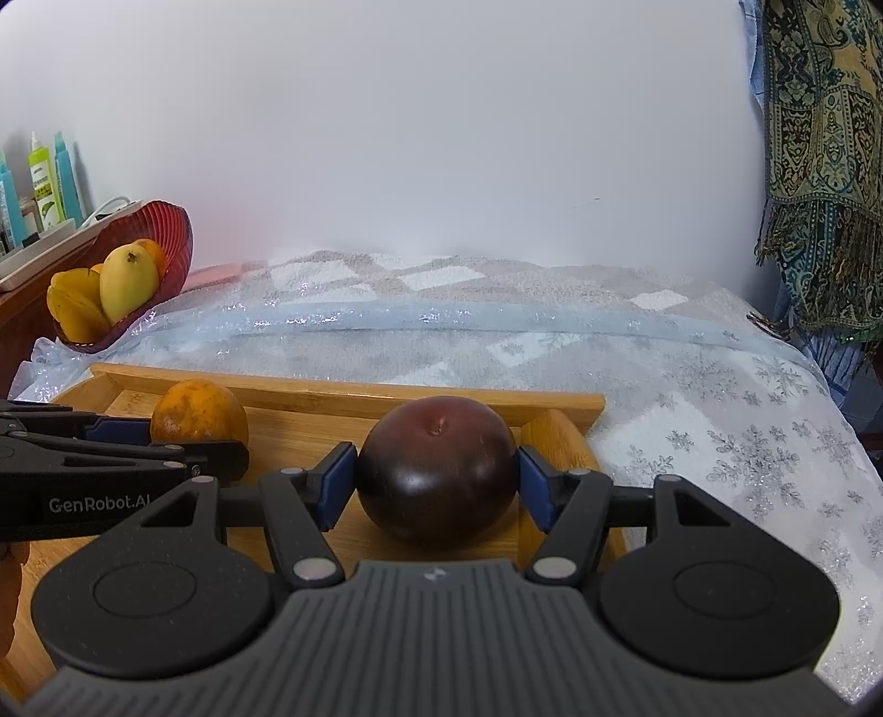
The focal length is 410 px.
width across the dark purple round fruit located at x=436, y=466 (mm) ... 52
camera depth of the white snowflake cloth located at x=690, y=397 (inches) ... 9.3
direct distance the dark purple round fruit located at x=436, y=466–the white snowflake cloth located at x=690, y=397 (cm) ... 20.7
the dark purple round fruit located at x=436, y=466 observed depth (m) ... 0.118
